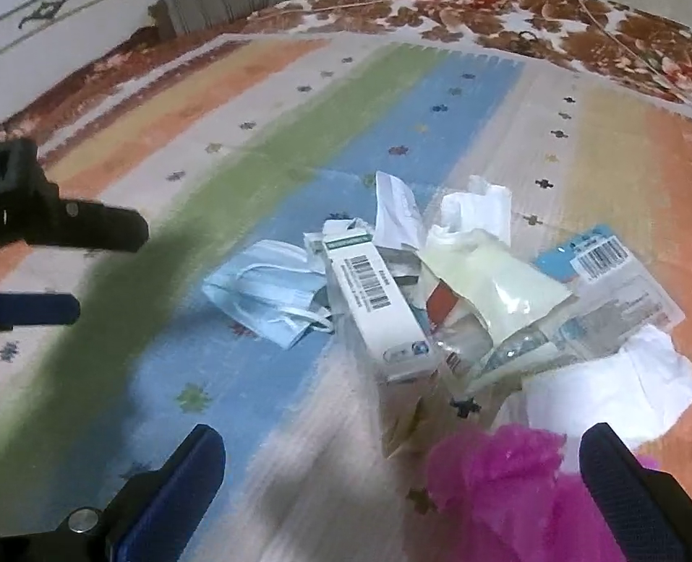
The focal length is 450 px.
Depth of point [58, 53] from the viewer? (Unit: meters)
0.813
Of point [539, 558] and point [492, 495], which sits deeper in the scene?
point [492, 495]
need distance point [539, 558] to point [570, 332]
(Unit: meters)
0.170
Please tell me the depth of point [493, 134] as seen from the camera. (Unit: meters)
0.433
